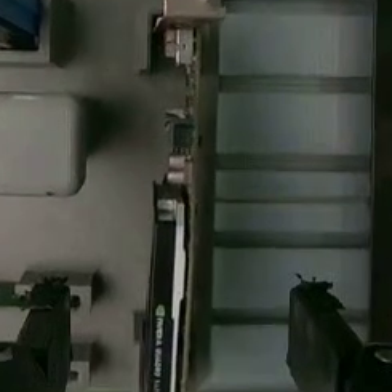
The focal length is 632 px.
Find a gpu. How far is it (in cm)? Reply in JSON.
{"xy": [173, 248], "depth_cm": 24.0}
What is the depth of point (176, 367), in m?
0.244
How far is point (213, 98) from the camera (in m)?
0.311
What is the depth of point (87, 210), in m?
0.316
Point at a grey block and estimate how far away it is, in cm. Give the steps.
Pixel: (31, 143)
Edges: (33, 95), (33, 196)
Span in the image = 196 - 95 = 101 px
Actual span ≈ 2.8 cm
Depth = focal length × actual span / span in the image = 632 × 2.8 / 101 = 17.5 cm
